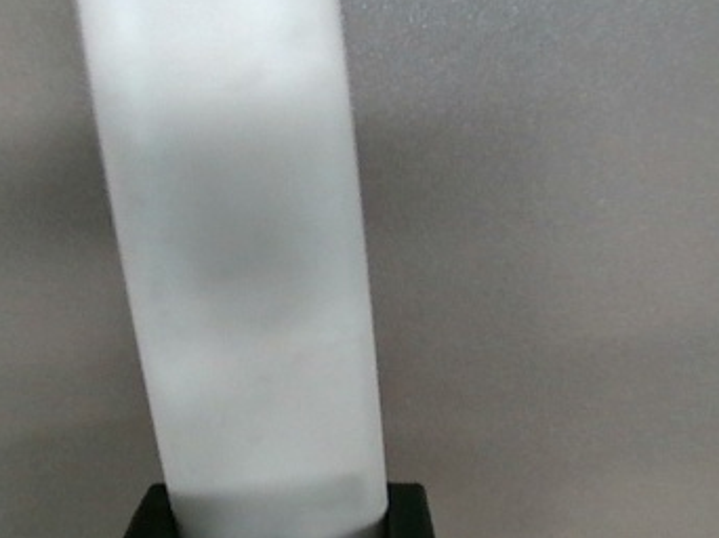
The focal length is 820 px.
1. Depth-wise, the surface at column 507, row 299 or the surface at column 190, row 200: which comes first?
The surface at column 190, row 200.
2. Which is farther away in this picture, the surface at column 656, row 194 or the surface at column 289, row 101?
The surface at column 656, row 194.
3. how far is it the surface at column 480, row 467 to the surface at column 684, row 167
8.4 cm.
